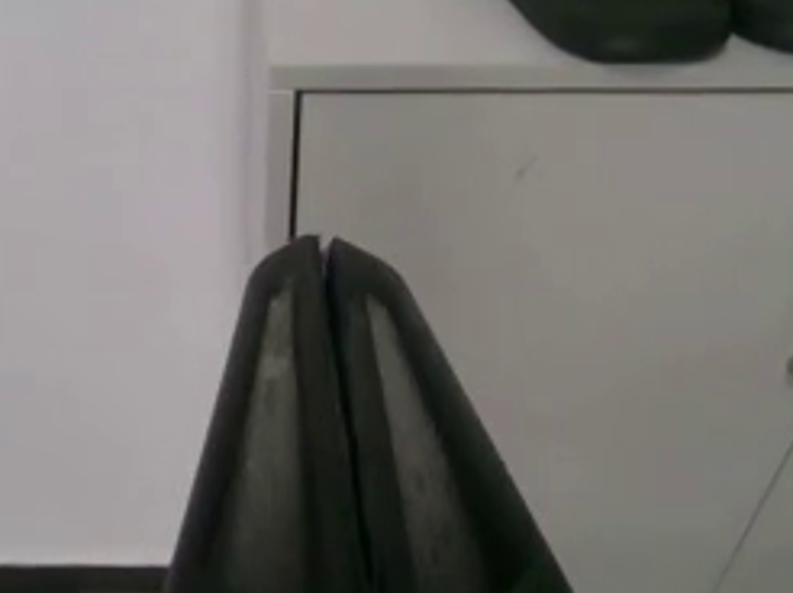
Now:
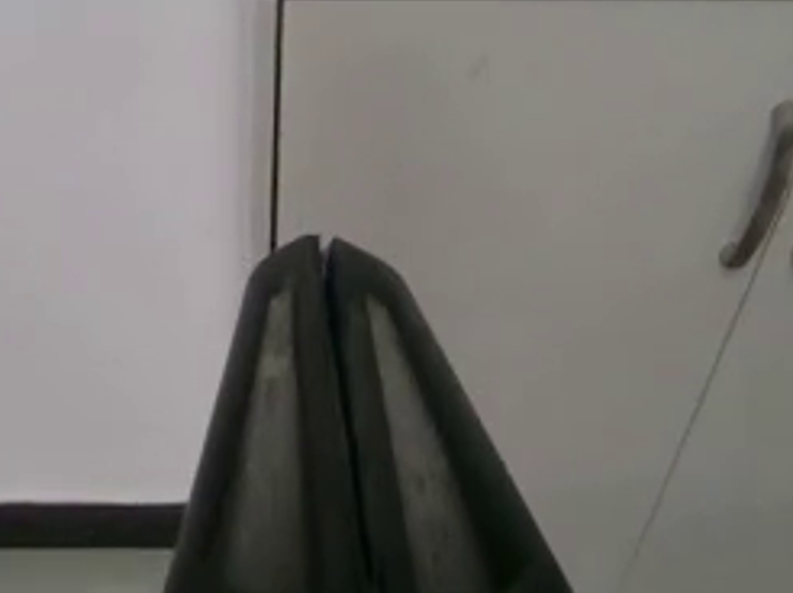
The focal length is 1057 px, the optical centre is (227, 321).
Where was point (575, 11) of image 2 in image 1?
[640, 107]
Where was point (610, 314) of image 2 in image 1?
[664, 425]
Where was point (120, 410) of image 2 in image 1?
[116, 473]
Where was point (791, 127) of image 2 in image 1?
out of view
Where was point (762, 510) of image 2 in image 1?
out of view
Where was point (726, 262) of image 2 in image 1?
out of view
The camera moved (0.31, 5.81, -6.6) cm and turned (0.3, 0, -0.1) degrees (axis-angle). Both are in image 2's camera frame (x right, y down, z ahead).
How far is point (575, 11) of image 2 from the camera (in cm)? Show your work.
Same point in image 1: (640, 107)
Lens distortion: small
With the camera's turn undone = (640, 107) rotated by (-0.3, 0, 0.1) degrees = (640, 113)
Parallax in y = 113 - 11 = 102 px
Pixels from centre = 113 - 321 = -208 px
Depth = (focal length * move down - pixels from centre * move ahead) / parallax = (1057 * 5.81 - (-208) * (-6.6)) / 102 = (6141.17 - 1372.8) / 102 = 4768.37 / 102 = 46.7 cm
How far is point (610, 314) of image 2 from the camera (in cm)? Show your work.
Same point in image 1: (664, 425)
Lens distortion: small
With the camera's turn undone = (664, 425) rotated by (-0.3, 0, 0.1) degrees = (664, 431)
Parallax in y = 431 - 314 = 117 px
Pixels from centre = 431 - 321 = 110 px
Depth = (focal length * move down - pixels from centre * move ahead) / parallax = (1057 * 5.81 - 110 * (-6.6)) / 117 = (6141.17 - (-726)) / 117 = 6867.17 / 117 = 58.7 cm
